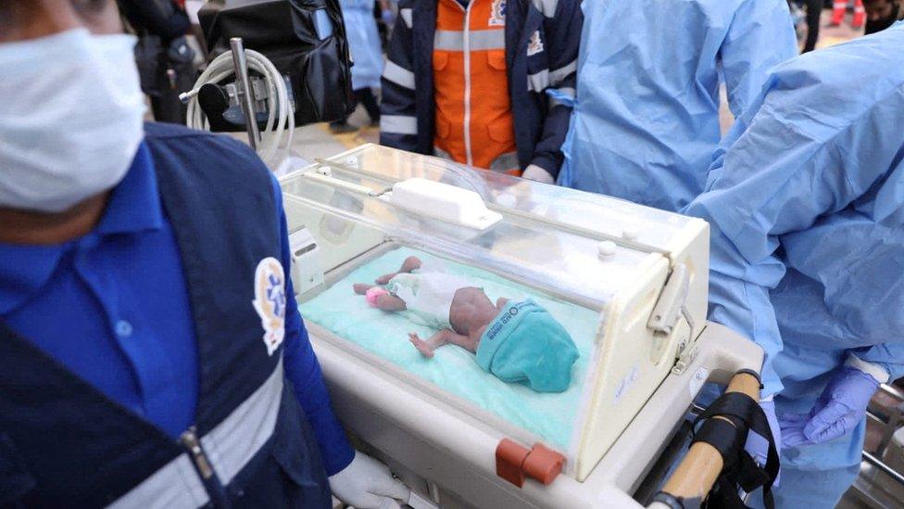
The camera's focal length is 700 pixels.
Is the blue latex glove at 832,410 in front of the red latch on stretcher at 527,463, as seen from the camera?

no

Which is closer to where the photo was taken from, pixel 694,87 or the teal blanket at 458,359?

the teal blanket at 458,359

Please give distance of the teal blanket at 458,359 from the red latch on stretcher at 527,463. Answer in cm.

34.3 cm

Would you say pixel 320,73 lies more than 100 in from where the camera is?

no

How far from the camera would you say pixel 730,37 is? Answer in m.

1.514 m

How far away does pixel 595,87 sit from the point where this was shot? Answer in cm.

166.6 cm

